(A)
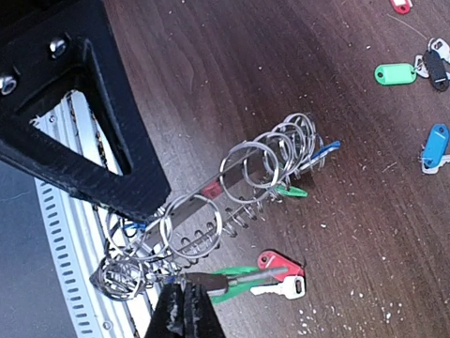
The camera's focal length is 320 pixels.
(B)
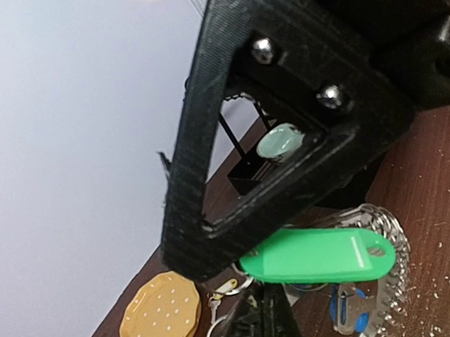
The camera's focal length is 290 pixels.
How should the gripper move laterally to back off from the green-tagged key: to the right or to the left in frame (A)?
Left.
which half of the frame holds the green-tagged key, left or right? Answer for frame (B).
Right.
